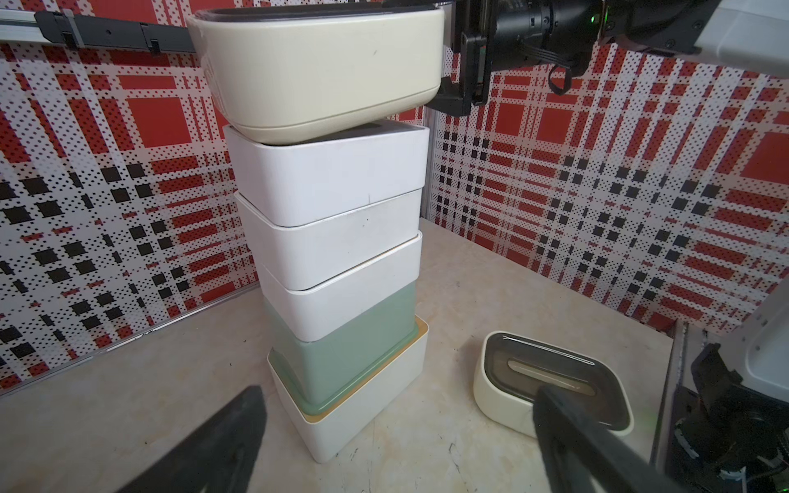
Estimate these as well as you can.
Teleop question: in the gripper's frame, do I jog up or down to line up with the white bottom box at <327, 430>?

down

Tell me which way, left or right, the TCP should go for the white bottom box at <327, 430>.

left

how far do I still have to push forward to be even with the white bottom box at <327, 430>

5.5 inches

